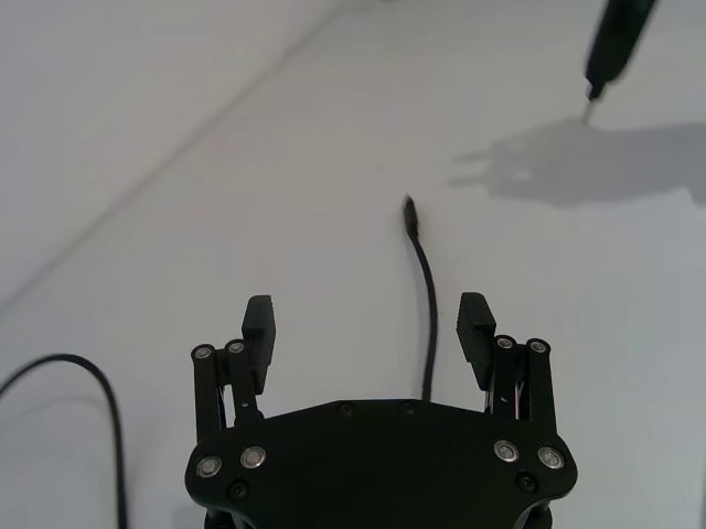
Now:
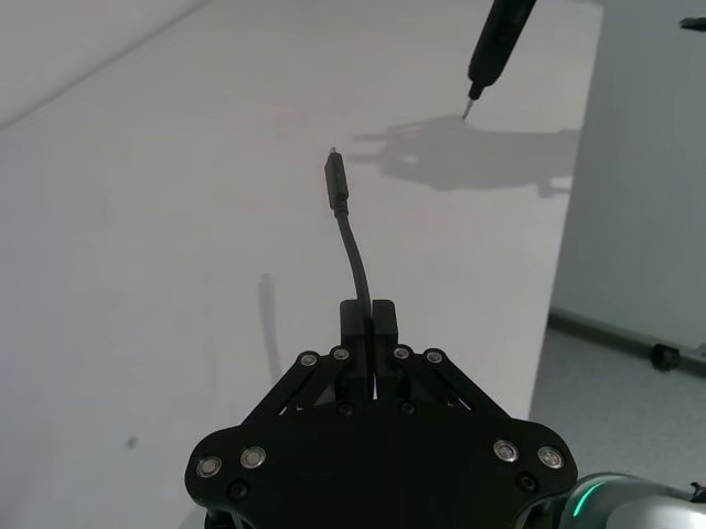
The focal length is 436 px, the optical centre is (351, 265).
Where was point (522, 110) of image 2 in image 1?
[655, 99]
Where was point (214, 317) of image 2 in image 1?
[320, 367]
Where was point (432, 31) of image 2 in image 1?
[534, 26]
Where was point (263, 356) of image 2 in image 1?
hidden
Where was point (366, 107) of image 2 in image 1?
[465, 123]
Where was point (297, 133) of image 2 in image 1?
[393, 161]
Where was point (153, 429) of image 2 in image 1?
hidden
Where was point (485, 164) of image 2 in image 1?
[613, 171]
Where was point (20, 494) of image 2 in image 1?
out of view
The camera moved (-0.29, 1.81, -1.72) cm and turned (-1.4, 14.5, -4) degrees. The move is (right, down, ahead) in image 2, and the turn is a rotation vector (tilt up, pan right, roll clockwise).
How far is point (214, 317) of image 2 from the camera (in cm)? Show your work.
In image 1: (320, 367)
Lens distortion: small
Without the rotation = (320, 367) rotated by (1.4, -14.5, 4) degrees = (198, 354)
Shift in y = 354 - 317 = 37 px
Pixels from centre = 354 - 265 = 89 px
Depth = (focal length × move down - pixels from centre × move ahead) / shift = (436 × 1.81 - 89 × (-1.72)) / 37 = (789.16 - (-153.08)) / 37 = 942.24 / 37 = 25.5 cm
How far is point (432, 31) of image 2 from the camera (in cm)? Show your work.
In image 1: (534, 26)
Lens distortion: small
Without the rotation = (534, 26) rotated by (1.4, -14.5, 4) degrees = (431, 39)
Shift in y = 39 - 31 = 8 px, too small to triangulate
Depth ≈ 49.3 cm
